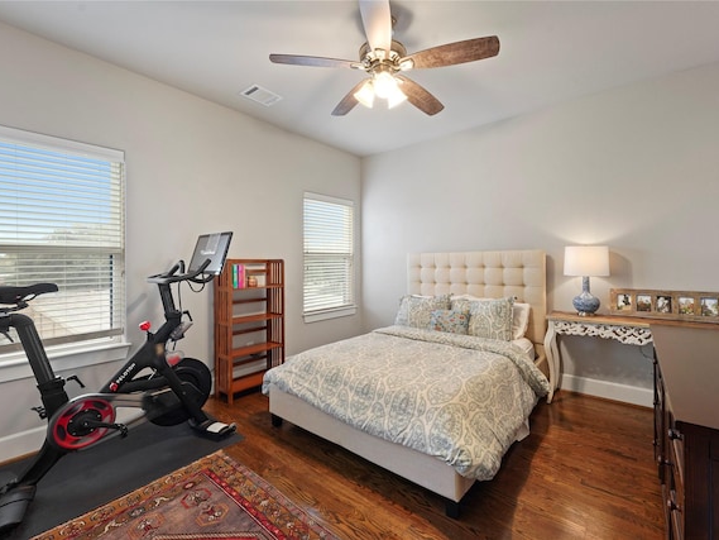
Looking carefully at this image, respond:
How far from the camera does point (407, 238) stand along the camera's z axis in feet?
14.8

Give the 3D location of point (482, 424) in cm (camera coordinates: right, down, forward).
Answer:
(68, 85, 185)

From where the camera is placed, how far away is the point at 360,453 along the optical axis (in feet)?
6.99

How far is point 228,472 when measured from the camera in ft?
7.02

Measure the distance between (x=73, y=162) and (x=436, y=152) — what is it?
355cm

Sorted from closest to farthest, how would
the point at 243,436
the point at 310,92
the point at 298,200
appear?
the point at 243,436
the point at 310,92
the point at 298,200

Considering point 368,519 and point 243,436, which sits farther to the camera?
point 243,436

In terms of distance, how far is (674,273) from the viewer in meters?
2.77

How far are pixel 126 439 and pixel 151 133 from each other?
2.47 m

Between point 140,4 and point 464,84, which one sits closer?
point 140,4

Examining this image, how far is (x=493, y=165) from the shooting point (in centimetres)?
374

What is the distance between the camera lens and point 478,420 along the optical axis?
185cm

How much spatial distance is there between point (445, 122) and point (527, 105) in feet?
2.70

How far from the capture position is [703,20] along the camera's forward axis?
2.11 metres

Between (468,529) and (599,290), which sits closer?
(468,529)

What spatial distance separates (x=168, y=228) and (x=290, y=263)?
54.4 inches

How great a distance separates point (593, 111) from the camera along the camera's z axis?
10.2 ft

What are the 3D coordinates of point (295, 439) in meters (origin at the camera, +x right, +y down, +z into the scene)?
(-0.48, 1.26, 2.53)

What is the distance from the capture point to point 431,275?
13.4 feet

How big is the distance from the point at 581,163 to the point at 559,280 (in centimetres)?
114

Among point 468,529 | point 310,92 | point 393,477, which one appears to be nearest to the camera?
point 468,529

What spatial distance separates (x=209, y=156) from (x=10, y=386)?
7.60 ft

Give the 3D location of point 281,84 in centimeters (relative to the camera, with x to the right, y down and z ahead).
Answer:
(-68, -162, 297)
